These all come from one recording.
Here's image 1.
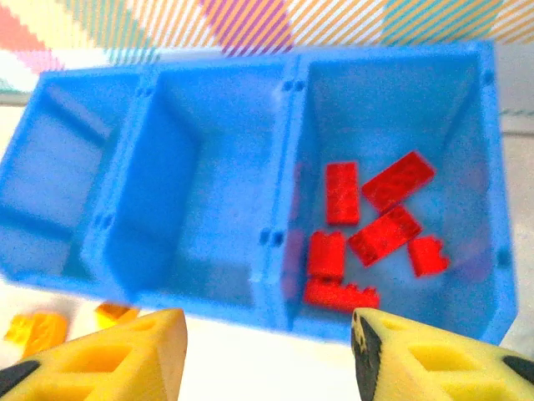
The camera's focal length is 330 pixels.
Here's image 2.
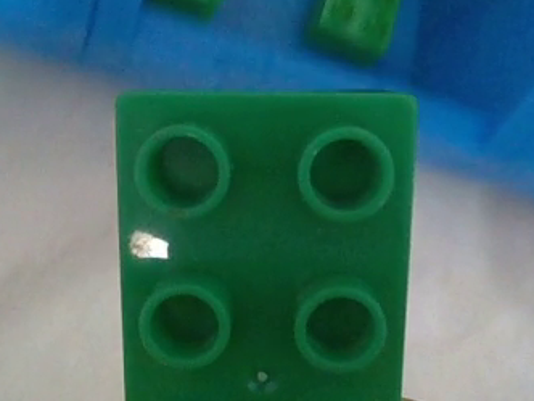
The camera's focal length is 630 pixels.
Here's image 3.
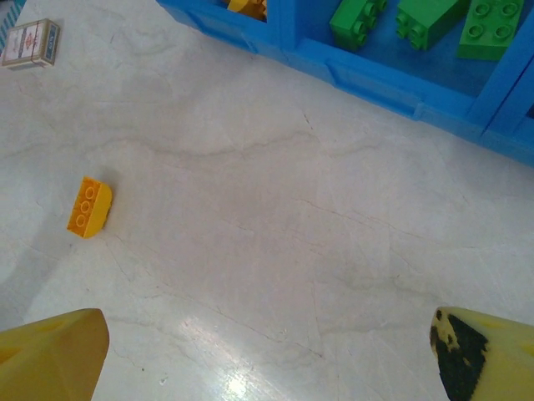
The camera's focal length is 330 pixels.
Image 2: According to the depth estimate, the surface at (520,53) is 22.1 cm from the camera.
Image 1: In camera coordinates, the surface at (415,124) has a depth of 32.8 cm.
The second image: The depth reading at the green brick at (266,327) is 6.5 cm.
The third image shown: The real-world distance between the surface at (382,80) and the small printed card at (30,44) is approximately 48.3 cm.
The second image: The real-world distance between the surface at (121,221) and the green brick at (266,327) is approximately 1.8 cm.
